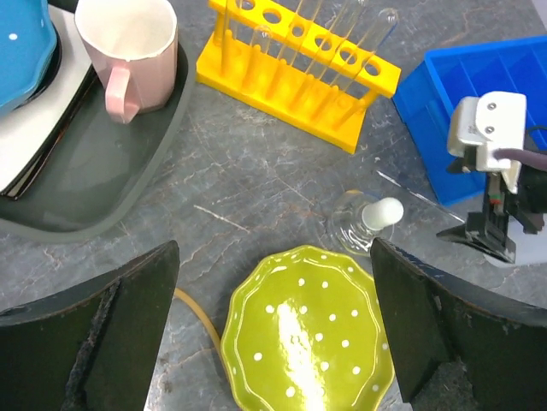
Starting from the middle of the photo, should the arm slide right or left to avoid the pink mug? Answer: right
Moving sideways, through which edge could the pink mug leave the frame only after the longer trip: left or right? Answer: right
